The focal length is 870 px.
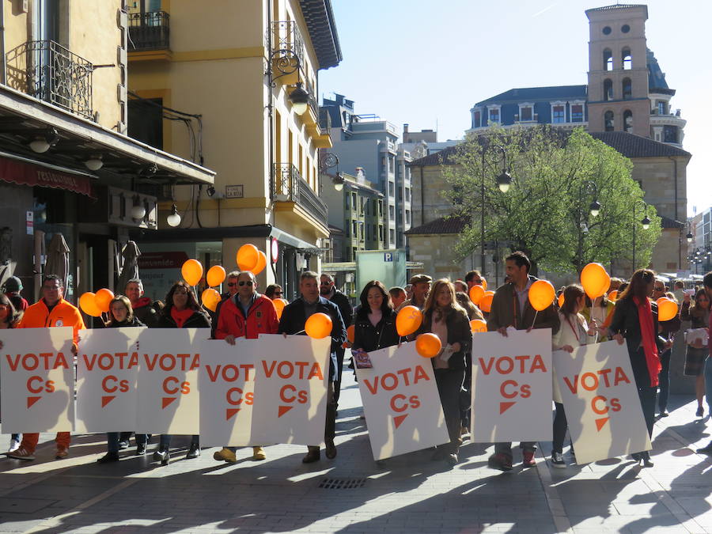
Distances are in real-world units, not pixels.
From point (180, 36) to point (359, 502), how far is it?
1794 cm

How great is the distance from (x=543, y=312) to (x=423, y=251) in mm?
64938

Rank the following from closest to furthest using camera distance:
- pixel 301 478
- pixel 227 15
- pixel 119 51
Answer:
pixel 301 478
pixel 119 51
pixel 227 15

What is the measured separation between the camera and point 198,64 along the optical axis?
73.3 ft

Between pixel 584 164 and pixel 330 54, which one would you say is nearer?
pixel 330 54

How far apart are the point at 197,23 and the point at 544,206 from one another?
109 feet

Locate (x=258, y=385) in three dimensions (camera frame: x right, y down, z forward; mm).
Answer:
(-913, 1109, 8164)

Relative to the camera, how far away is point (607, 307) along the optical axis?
1102 centimetres

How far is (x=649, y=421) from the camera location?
27.4ft

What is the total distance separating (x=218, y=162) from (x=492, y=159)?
34.0 meters

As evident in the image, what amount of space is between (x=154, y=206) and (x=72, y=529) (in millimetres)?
13039

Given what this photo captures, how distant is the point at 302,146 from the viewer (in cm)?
3000

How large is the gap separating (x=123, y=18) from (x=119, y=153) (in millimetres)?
4140

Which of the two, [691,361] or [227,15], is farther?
[227,15]

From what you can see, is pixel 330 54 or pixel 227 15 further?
pixel 330 54

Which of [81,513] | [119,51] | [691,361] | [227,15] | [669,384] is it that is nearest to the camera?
[81,513]

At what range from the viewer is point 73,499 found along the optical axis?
23.0ft

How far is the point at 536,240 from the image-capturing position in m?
52.2

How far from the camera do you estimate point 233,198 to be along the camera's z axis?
2223 cm

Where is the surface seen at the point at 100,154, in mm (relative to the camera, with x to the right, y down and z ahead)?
(-3947, -1732, 13469)

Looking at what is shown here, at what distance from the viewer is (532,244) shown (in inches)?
2063

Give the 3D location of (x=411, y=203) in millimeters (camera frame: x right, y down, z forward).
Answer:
(5045, -5725, 79000)

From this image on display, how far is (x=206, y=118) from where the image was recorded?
22.4 m
